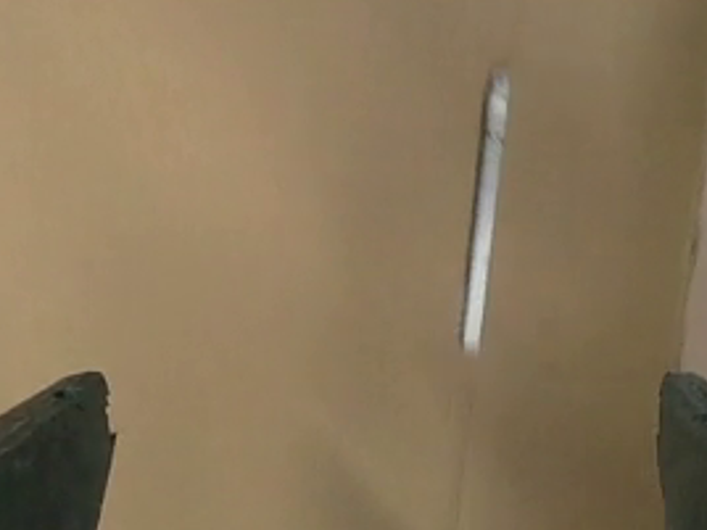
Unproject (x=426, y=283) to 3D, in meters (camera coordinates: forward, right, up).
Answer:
(0.225, 0.016, -0.004)

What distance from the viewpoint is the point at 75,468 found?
136mm

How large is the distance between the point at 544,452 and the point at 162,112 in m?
0.115

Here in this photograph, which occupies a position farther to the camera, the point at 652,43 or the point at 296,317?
the point at 296,317

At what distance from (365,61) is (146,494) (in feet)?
0.367

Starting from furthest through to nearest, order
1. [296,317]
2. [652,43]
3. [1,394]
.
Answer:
[1,394] > [296,317] > [652,43]

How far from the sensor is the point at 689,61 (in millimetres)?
209

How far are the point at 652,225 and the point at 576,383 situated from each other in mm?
37

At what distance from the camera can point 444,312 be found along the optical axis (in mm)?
224

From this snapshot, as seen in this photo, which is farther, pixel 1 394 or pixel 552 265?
pixel 1 394

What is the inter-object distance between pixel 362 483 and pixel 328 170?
70mm

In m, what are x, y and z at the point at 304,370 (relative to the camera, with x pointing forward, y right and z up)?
(0.233, -0.011, -0.024)

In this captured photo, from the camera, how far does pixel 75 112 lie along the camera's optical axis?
0.807ft

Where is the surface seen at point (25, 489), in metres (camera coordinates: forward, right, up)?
(0.120, -0.037, -0.026)

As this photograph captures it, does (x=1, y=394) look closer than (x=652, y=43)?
No

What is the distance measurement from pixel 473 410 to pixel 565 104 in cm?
6.8

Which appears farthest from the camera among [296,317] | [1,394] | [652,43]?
[1,394]

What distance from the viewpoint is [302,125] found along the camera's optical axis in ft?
0.759

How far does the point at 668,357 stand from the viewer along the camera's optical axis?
212 millimetres

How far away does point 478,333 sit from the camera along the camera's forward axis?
0.729ft

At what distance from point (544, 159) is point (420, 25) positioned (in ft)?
0.131

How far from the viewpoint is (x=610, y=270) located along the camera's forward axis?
0.215m

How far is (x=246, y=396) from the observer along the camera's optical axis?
237 millimetres
